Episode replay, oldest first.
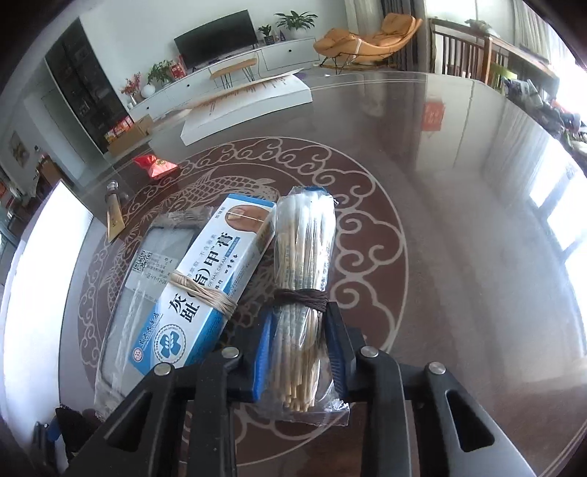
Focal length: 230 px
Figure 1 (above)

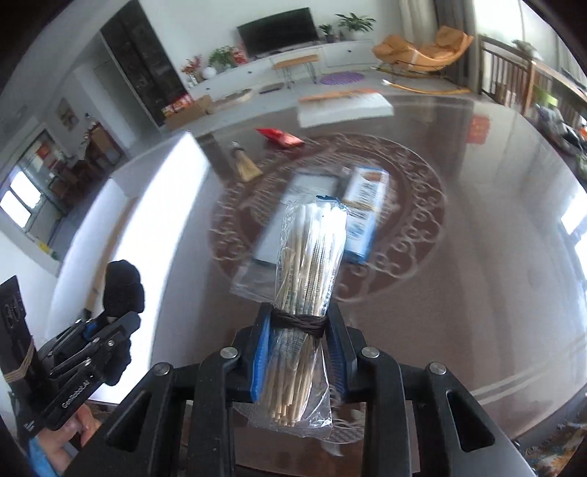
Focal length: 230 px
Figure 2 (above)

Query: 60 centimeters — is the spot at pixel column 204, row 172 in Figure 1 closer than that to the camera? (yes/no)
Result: Yes.
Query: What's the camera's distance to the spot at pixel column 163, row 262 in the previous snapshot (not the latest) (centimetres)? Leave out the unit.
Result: 16
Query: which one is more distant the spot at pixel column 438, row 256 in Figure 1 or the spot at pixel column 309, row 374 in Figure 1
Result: spot at pixel column 438, row 256 in Figure 1
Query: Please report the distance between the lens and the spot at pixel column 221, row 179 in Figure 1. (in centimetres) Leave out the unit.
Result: 22
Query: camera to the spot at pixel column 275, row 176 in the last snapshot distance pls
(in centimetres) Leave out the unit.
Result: 37
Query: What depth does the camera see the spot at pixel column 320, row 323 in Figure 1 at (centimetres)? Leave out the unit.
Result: 10
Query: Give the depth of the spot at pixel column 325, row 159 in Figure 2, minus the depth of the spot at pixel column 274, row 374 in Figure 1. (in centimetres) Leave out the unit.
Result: 26
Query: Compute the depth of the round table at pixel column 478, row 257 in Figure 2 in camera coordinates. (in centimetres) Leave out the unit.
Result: 20
